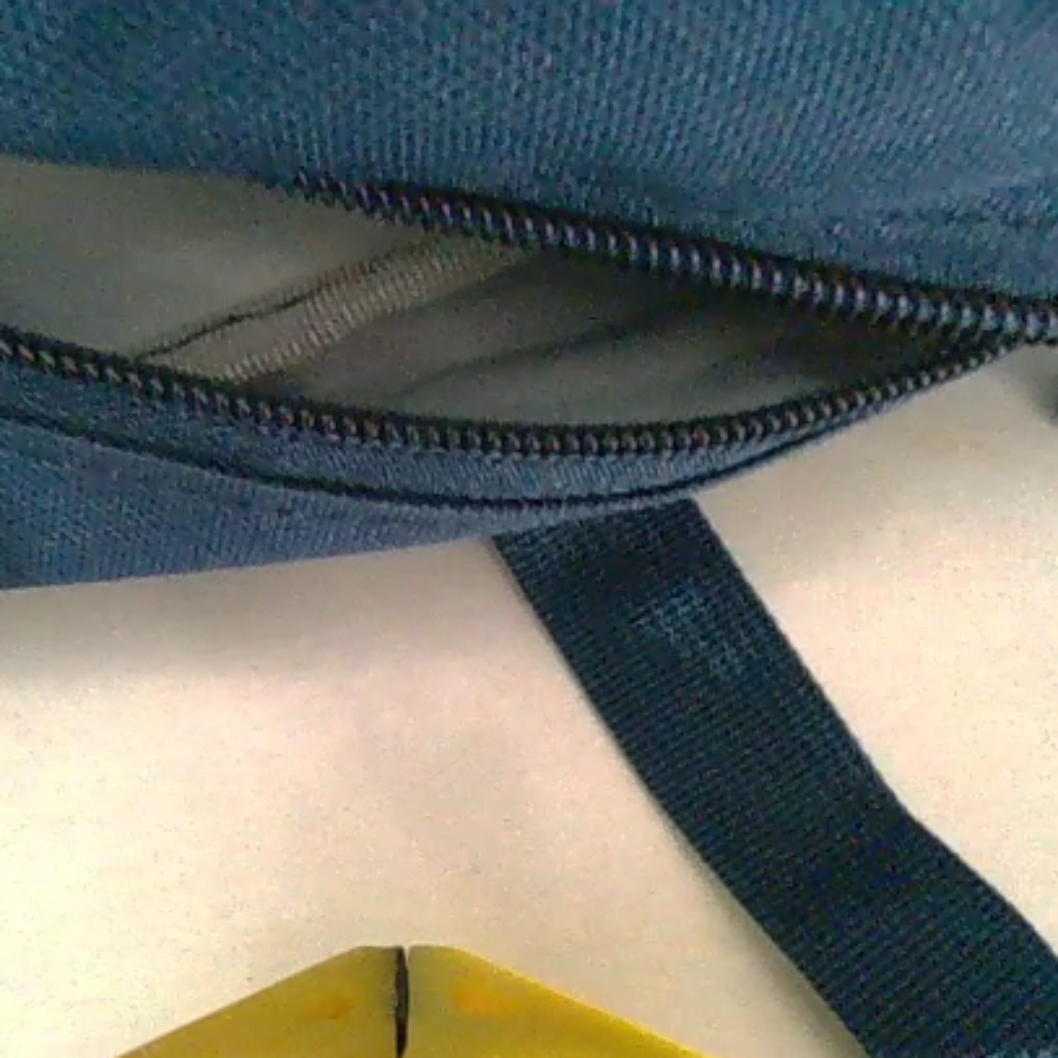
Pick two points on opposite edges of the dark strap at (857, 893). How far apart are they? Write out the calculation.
Real size ≈ 2.1 cm
Edges: (785, 953), (930, 834)
Size in pixels = √((930 - 785)² + (953 - 834)²) = 188 px
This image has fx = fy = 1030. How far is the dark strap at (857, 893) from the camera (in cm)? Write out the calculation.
Distance from the camera = focal length · real size / size in pixels = 1030 · 2.1 / 188 = 11.5 cm
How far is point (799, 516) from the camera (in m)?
0.12
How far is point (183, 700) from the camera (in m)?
0.12
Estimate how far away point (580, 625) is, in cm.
12.2
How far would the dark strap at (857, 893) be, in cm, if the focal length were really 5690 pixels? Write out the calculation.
Distance from the camera = focal length · real size / size in pixels = 5690 · 2.1 / 188 = 63.6 cm
